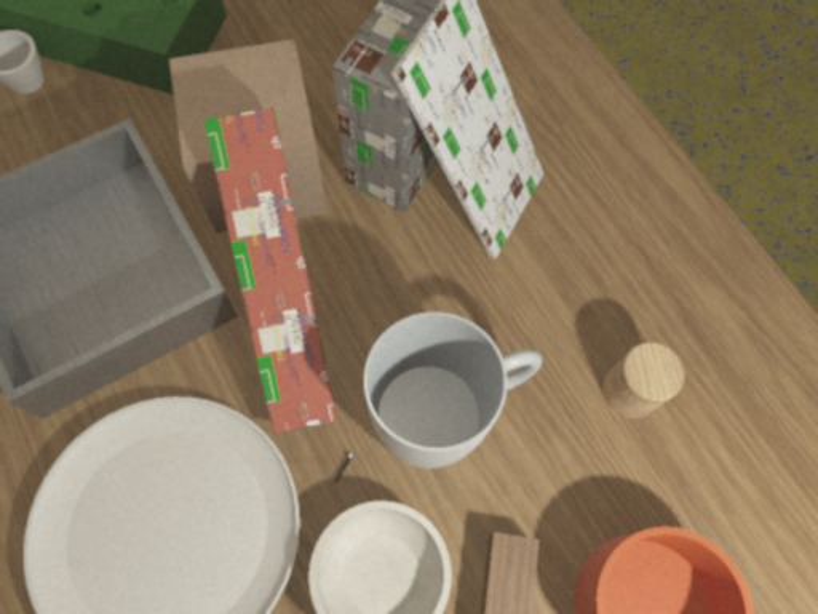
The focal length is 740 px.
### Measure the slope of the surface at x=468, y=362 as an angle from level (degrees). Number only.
86

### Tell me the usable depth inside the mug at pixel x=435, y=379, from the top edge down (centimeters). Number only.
10

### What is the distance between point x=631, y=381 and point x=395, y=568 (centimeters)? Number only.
20

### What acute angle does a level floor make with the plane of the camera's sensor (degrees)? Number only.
21

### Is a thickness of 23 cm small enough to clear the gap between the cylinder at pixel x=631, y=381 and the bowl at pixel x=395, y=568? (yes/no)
no

